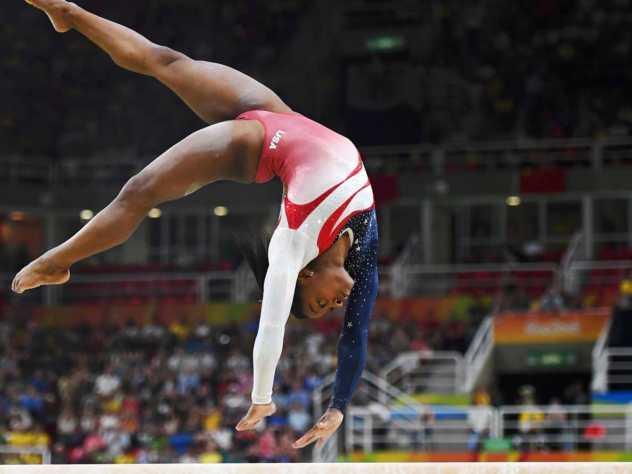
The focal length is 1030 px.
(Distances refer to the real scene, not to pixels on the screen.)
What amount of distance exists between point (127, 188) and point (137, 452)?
10618 millimetres

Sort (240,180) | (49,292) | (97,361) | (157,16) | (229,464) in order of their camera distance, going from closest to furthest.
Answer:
(229,464) < (240,180) < (97,361) < (49,292) < (157,16)

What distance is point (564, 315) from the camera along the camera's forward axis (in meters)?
17.2

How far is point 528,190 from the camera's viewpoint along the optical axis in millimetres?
21005

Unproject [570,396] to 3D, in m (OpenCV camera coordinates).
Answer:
(4.02, 2.52, 16.26)

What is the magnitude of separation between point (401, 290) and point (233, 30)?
9518 millimetres

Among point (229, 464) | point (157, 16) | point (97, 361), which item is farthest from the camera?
point (157, 16)

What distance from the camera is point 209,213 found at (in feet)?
82.4

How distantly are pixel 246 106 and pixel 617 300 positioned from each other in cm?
1349

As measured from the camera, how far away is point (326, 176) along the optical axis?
490 cm

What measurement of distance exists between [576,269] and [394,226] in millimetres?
6042

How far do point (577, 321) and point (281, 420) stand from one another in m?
5.40

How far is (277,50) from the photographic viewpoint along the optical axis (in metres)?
26.1

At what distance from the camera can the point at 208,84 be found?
5375 mm

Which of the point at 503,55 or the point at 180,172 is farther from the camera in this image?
the point at 503,55

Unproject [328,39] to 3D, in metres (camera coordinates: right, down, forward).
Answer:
(0.30, -4.86, 25.42)

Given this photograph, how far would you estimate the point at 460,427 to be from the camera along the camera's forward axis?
557 inches

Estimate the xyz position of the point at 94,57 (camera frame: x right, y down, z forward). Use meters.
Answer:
(-5.57, -4.52, 25.92)

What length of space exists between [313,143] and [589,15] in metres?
19.7

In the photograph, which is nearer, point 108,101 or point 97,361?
point 97,361

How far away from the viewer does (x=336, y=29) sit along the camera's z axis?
24.6 metres

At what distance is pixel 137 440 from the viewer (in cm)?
1529
